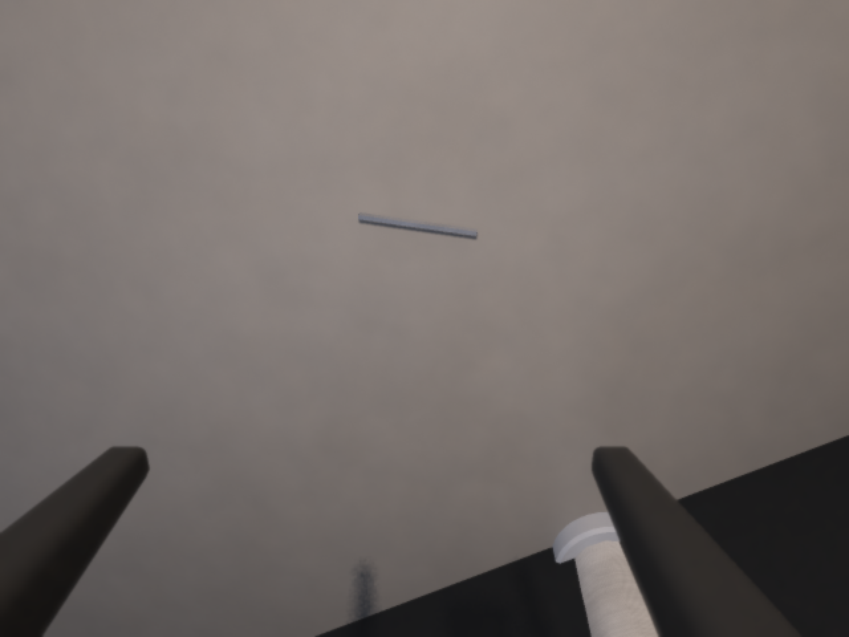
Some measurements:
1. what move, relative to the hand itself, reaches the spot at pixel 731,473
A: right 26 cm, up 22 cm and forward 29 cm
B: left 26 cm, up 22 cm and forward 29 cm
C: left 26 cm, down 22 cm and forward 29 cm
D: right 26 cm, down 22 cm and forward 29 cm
D: right 26 cm, down 22 cm and forward 29 cm
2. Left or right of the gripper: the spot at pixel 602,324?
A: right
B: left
A: right
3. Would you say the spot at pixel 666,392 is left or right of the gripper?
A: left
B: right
B: right
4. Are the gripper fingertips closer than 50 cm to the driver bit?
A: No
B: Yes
B: Yes
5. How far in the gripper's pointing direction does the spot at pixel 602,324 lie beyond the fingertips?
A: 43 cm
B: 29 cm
B: 29 cm
